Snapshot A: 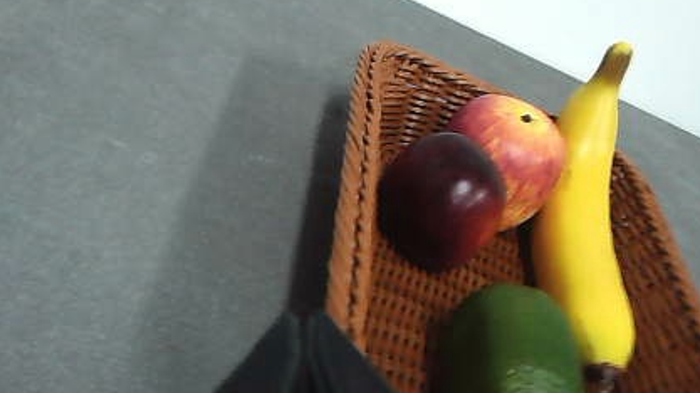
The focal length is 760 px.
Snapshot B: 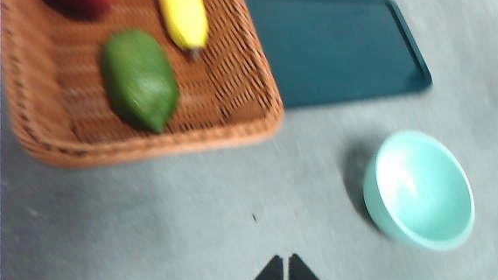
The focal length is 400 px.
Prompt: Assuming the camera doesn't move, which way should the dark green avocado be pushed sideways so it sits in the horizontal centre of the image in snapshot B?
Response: right

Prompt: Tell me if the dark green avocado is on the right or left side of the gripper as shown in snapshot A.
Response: right

